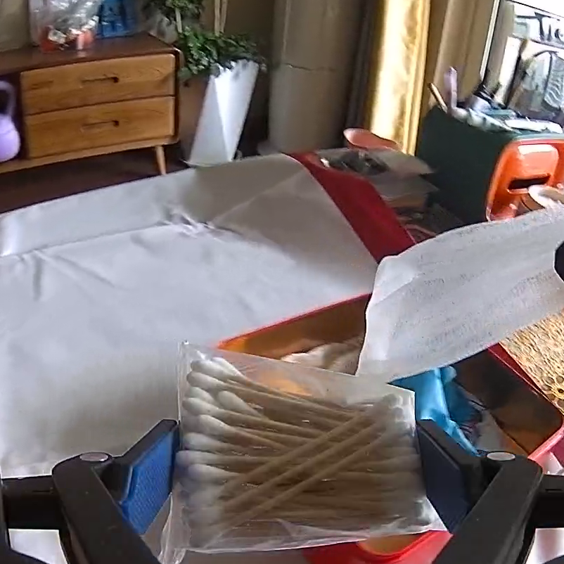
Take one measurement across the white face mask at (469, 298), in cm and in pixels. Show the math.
Physical size: about 4.1 cm
Edge pixels: (441, 234), (489, 344)
Size in the image = sqrt((489 - 441)^2 + (344 - 234)^2) = 120 px
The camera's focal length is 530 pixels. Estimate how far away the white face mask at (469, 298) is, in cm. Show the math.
Depth = focal length * physical size / size in the image = 530 * 4.1 / 120 = 18.1 cm
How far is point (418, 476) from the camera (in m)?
0.119
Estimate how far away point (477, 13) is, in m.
1.435
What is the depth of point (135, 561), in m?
0.063
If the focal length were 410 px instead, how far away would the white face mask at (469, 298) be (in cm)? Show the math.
Depth = focal length * physical size / size in the image = 410 * 4.1 / 120 = 14.0 cm
